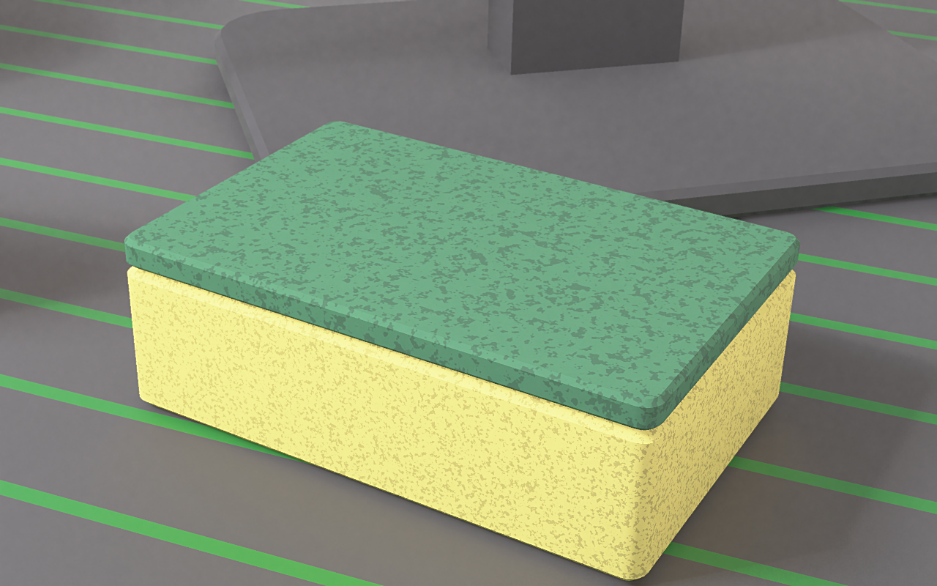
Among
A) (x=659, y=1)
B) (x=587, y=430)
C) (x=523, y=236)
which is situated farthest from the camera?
(x=659, y=1)

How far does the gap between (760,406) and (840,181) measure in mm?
113

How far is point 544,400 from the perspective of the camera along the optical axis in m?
0.251

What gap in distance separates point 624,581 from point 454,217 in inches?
3.21

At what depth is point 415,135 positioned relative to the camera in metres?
0.408

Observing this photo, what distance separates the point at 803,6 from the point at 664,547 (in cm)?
30.3

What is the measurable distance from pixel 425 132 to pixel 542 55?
60mm

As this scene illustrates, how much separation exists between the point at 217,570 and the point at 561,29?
9.41 inches

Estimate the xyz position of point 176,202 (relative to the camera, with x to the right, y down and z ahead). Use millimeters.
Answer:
(-77, -24, 390)

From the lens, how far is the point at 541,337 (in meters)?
0.257

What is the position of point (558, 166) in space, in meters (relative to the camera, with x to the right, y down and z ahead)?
(0.024, -0.033, 0.391)

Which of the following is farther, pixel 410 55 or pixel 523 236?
pixel 410 55

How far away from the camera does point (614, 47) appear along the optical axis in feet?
1.497

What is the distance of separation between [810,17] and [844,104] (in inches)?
3.20

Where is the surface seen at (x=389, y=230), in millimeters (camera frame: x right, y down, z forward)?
(-15, -12, 292)

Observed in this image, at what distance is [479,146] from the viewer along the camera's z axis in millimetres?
402

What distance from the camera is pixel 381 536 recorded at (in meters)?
0.269

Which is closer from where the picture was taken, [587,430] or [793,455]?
[587,430]

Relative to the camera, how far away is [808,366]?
324 mm

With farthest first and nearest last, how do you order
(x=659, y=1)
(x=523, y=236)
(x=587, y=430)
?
(x=659, y=1)
(x=523, y=236)
(x=587, y=430)

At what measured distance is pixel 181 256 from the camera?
0.922 feet

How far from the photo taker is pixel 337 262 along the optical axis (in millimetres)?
280

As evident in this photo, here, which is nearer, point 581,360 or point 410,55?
point 581,360
